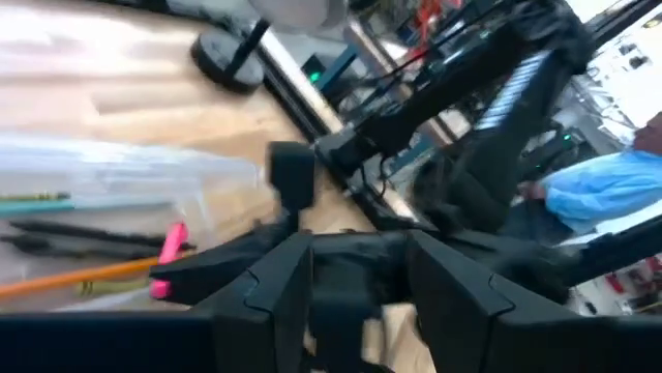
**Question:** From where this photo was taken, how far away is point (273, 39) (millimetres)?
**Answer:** 791 mm.

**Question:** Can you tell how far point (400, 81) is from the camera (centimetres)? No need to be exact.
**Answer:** 159 cm.

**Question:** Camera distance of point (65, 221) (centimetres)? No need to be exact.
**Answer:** 28 cm.

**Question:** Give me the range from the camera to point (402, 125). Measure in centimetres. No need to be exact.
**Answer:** 54 cm.

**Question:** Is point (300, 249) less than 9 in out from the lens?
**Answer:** Yep.

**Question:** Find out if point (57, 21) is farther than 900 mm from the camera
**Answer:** Nope.

